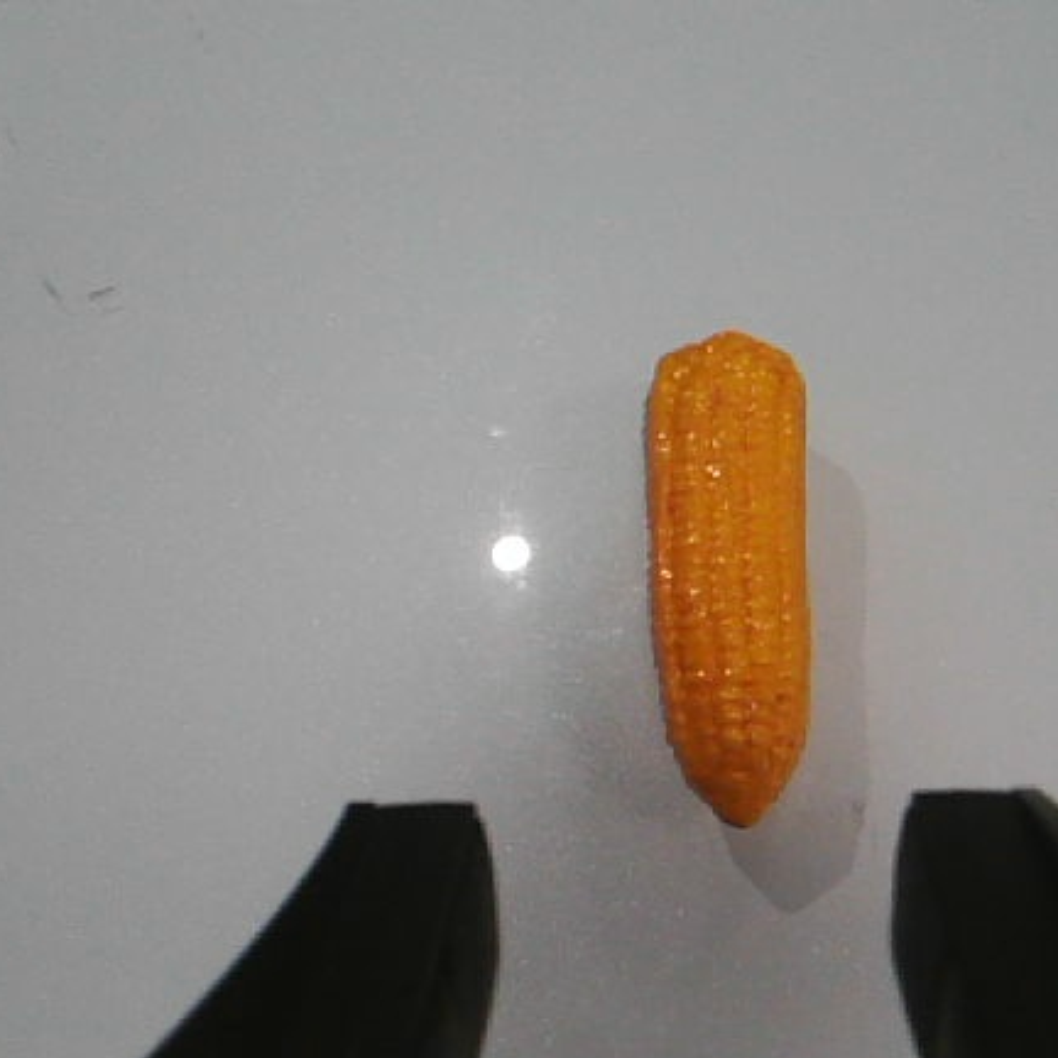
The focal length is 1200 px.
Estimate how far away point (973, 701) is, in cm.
32.0
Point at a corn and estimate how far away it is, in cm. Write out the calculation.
Position in the image: (726, 410)
Endpoints: (724, 334), (734, 824)
Size in the image = √((734 − 724)² + (824 − 334)²) = 490 px
Physical size ≈ 13.4 cm
Depth = focal length × physical size ÷ size in the image = 1200 × 13.4 ÷ 490 = 32.8 cm
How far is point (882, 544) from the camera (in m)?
0.35
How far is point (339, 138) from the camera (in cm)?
46.0
